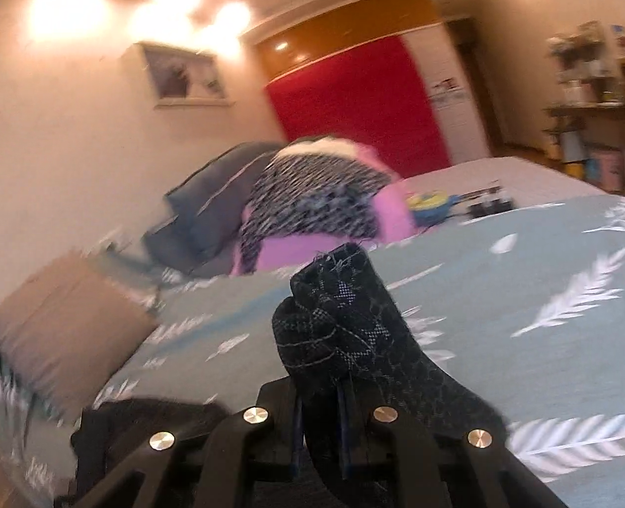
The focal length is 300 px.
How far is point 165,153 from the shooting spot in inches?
64.95

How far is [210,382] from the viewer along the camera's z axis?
0.518 metres

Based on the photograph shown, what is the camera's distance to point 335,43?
10.022 feet

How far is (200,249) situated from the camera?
4.929 feet

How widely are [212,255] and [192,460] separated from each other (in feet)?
5.084

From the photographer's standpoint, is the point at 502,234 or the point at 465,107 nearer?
the point at 502,234

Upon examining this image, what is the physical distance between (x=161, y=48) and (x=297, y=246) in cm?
198.7

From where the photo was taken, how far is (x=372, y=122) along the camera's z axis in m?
3.057

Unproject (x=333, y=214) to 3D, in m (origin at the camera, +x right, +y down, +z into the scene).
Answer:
(0.078, -0.148, 1.115)

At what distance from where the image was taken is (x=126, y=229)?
1285 mm

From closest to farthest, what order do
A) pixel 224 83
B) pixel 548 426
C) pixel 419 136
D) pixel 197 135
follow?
pixel 548 426
pixel 197 135
pixel 224 83
pixel 419 136

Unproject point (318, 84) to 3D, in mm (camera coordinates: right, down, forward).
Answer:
(59, -1936, 3078)

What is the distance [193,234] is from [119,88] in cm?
107.1

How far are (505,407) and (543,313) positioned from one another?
7.25 inches

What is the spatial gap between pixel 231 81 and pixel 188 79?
2.451 ft

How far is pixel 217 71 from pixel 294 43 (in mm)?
1377

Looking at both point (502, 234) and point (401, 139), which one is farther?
point (401, 139)

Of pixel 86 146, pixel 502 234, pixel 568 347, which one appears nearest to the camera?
pixel 568 347

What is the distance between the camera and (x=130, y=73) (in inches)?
56.18

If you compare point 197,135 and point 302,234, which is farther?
point 197,135

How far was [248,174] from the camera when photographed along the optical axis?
203.3 centimetres

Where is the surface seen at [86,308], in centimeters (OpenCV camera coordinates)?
(-64.3, 13.8, 68.1)

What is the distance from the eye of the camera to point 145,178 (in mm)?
1465
